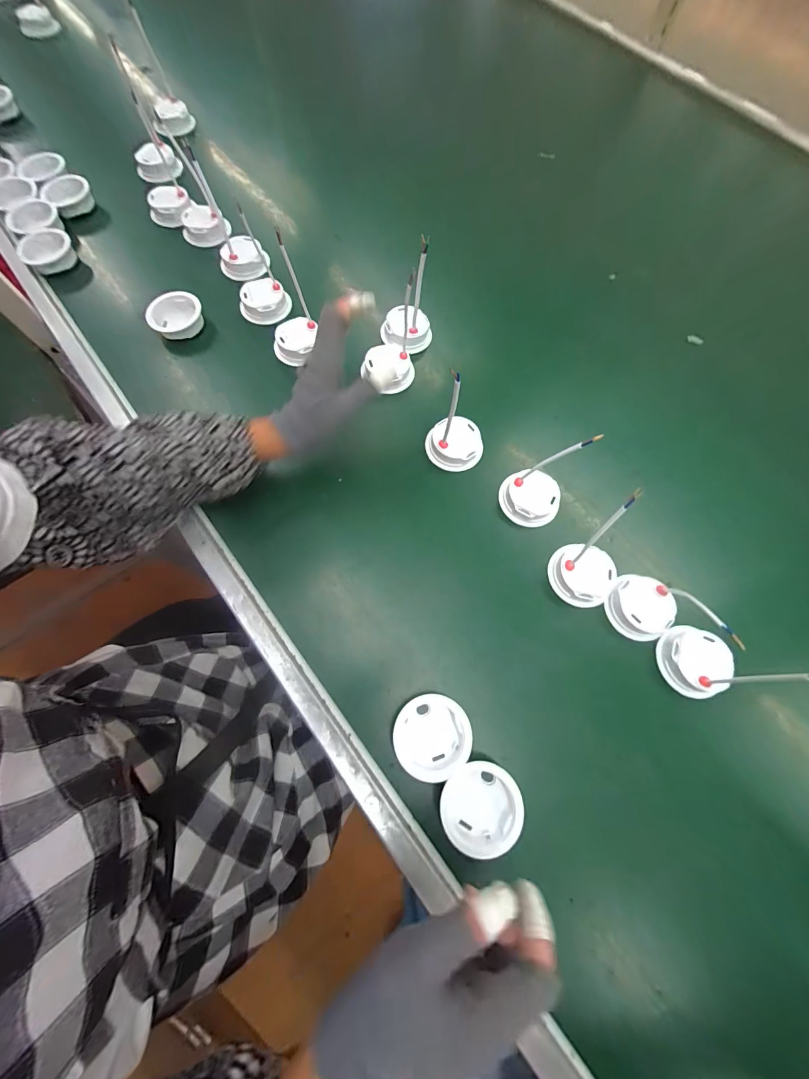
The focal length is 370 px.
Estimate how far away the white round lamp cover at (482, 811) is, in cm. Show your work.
Edge pixels: (481, 760), (481, 861)
Real size ≈ 9.3 cm
Apparent size = 861 - 760 = 101 px
Depth = focal length × real size / apparent size = 370 × 9.3 / 101 = 34.1 cm
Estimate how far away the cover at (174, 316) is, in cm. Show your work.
Edge pixels: (144, 317), (203, 317)
Real size ≈ 8.4 cm
Apparent size = 203 - 144 = 59 px
Depth = focal length × real size / apparent size = 370 × 8.4 / 59 = 52.7 cm
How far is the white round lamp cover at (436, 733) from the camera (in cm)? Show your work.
Edge pixels: (431, 692), (431, 784)
Real size ≈ 8.8 cm
Apparent size = 784 - 692 = 92 px
Depth = focal length × real size / apparent size = 370 × 8.8 / 92 = 35.4 cm
